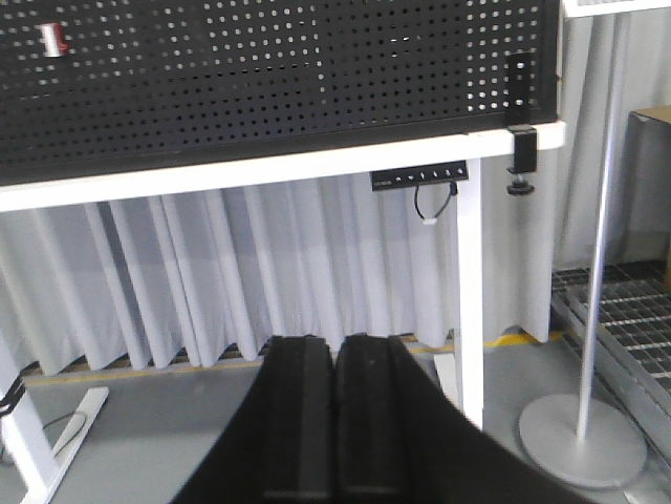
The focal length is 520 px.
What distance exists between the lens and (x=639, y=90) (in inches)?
58.74

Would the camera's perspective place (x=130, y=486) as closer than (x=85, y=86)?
No

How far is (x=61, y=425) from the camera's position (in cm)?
150.1

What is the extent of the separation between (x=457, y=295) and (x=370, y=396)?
3.361ft

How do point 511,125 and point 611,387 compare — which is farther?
point 611,387

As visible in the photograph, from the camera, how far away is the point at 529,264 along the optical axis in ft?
5.004

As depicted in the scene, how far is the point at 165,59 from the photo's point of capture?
673 millimetres

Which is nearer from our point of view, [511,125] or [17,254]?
[511,125]

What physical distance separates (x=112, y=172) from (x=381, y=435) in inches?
28.52

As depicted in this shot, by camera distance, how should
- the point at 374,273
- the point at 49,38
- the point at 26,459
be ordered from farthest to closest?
the point at 374,273 > the point at 26,459 > the point at 49,38

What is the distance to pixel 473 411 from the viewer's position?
1180 mm

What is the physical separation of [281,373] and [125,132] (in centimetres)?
68.8

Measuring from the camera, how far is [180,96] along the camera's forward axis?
0.690 m

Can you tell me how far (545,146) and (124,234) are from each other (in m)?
1.177

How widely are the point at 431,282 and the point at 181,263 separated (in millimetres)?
733

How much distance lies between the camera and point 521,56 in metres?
0.674

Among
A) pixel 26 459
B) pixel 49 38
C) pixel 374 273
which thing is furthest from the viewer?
pixel 374 273

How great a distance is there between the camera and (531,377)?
1.493m

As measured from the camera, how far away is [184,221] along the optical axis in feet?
4.836

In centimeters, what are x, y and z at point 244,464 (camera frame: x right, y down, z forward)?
(-1.3, 3.2, 7.3)

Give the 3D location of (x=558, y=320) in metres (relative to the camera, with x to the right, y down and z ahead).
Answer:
(0.706, 0.267, 1.657)

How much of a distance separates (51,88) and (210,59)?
8.32 inches

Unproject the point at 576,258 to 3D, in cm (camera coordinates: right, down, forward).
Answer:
(79.7, 7.4, 173.2)
